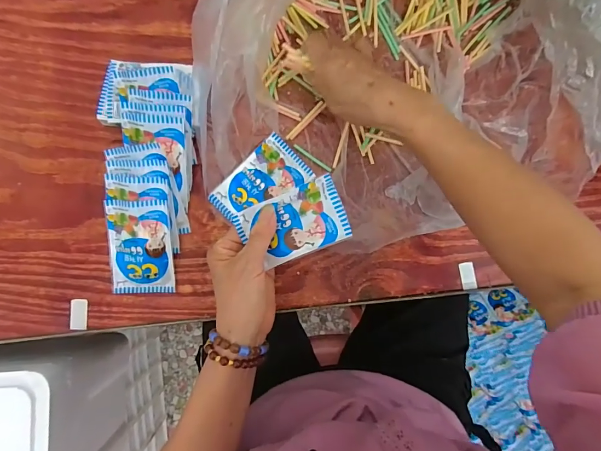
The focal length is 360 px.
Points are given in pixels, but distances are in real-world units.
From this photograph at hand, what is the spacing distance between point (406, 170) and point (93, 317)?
0.389 m

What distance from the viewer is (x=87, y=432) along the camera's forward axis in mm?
434

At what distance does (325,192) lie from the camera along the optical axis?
0.326 m

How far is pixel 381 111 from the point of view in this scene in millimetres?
342

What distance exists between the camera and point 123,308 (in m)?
0.388

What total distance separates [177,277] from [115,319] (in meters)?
0.080

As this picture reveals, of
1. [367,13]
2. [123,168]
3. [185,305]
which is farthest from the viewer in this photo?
[367,13]

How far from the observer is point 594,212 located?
1.493 ft

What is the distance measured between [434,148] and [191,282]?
0.936 ft

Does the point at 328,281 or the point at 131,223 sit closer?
the point at 131,223

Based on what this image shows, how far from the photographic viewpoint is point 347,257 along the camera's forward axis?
1.381 ft

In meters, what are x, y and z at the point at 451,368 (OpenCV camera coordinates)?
(0.220, 0.209, 0.540)

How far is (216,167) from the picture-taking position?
0.394 meters

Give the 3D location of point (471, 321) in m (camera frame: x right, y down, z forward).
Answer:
(0.374, 0.211, 0.812)

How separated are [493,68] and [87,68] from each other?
1.580ft

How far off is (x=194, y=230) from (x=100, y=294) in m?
0.122

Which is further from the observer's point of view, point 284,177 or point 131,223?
point 284,177

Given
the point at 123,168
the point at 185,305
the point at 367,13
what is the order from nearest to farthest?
1. the point at 123,168
2. the point at 185,305
3. the point at 367,13

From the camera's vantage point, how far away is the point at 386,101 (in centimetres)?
33.8

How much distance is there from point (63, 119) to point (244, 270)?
0.924 feet

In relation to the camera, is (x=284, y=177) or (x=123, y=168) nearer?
(x=123, y=168)

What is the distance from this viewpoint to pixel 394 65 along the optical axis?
1.464 ft

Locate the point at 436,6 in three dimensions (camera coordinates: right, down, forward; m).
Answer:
(0.166, -0.270, 0.449)
